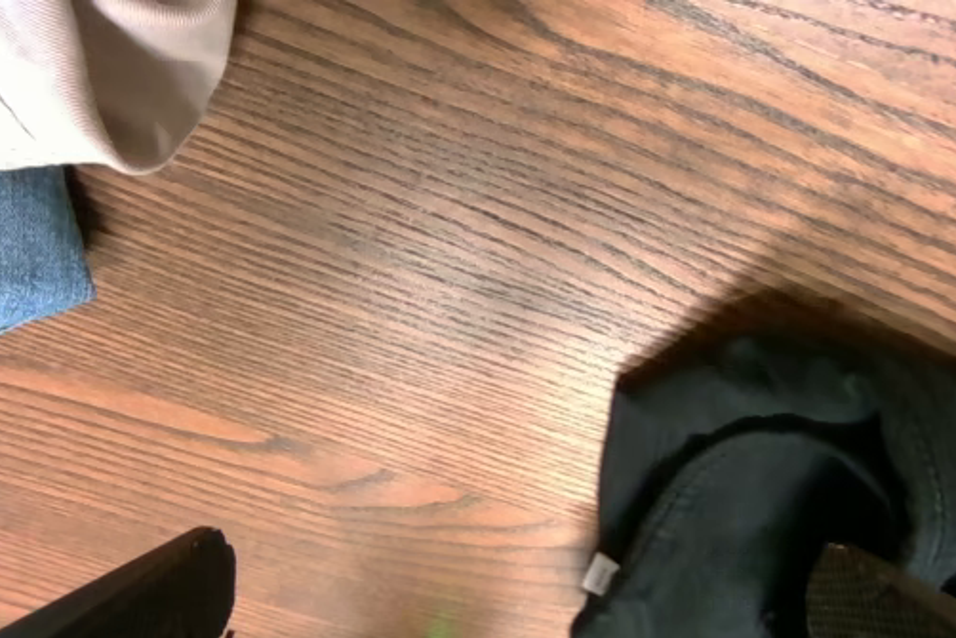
tool tip to the black cloth at 800,444, distance please
103 millimeters

tool tip to the white garment at 63,82, distance please
103 millimeters

